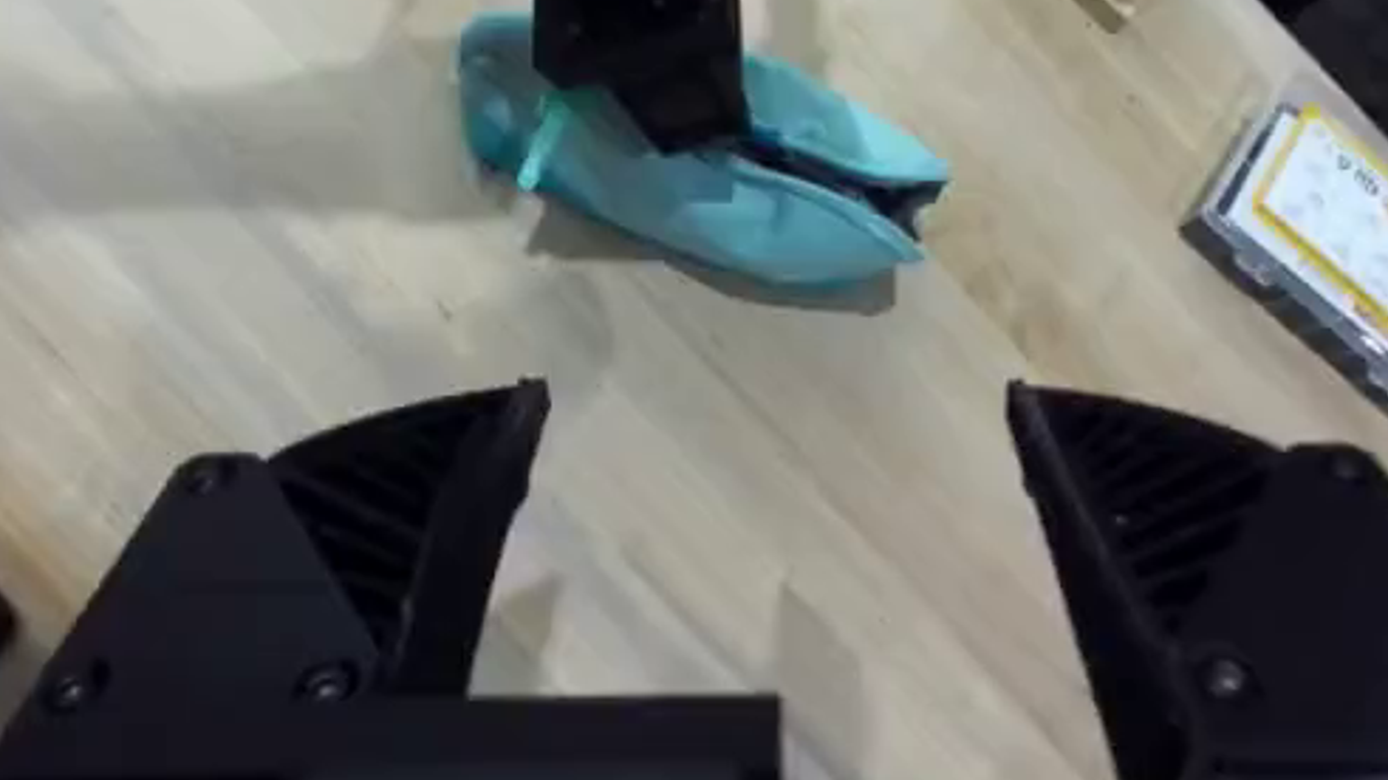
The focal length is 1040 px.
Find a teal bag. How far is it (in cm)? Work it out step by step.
Position in the image: (790, 204)
Edge pixels: (459, 71), (914, 217)
Span in pixels = √((914 − 459)² + (217 − 71)²) = 478 px
Actual span ≈ 22.2 cm
Depth = focal length × actual span ÷ span in pixels = 1040 × 22.2 ÷ 478 = 48.3 cm
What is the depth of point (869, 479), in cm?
51.3
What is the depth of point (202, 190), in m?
0.46
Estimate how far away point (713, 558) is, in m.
0.48
